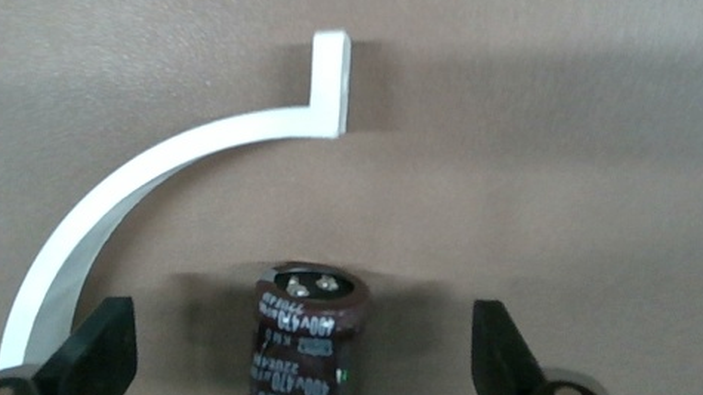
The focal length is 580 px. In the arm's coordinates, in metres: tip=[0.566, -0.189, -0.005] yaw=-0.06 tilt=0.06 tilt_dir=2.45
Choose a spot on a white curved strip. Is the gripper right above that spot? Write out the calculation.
White curved strip: at (43, 306)
Where the gripper would land: (303, 331)
Offset right in the image ≈ -0.064 m
Offset up in the image ≈ 0.015 m
Image right, in the arm's axes = (cos(yaw), sin(yaw)) = (cos(-0.06), sin(-0.06)) = (0.998, -0.060)
Image up, in the arm's axes = (-sin(yaw), cos(yaw)) = (0.060, 0.998)
Move = offset right * image right + offset up * image up = -0.064 * (0.998, -0.060) + 0.015 * (0.060, 0.998) = (-0.063, 0.019) m
Target = tip + move = (0.566, -0.189) + (-0.063, 0.019) = (0.503, -0.170) m
Length of the move = sqrt((-0.063)^2 + 0.019^2) = 0.066 m
Lined up (within 0.02 m)? 0.066 >= 0.02, so no
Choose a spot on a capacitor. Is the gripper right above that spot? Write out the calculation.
Capacitor: at (313, 304)
Where the gripper would land: (303, 331)
Offset right in the image ≈ 0.006 m
Offset up in the image ≈ 0.017 m
Image right, in the arm's axes = (cos(yaw), sin(yaw)) = (cos(-0.06), sin(-0.06)) = (0.998, -0.060)
Image up, in the arm's axes = (-sin(yaw), cos(yaw)) = (0.060, 0.998)
Move = offset right * image right + offset up * image up = 0.006 * (0.998, -0.060) + 0.017 * (0.060, 0.998) = (0.007, 0.017) m
Target = tip + move = (0.566, -0.189) + (0.007, 0.017) = (0.573, -0.172) m
Length of the move = sqrt(0.007^2 + 0.017^2) = 0.018 m
Lined up (within 0.02 m)? 0.018 < 0.02, so yes
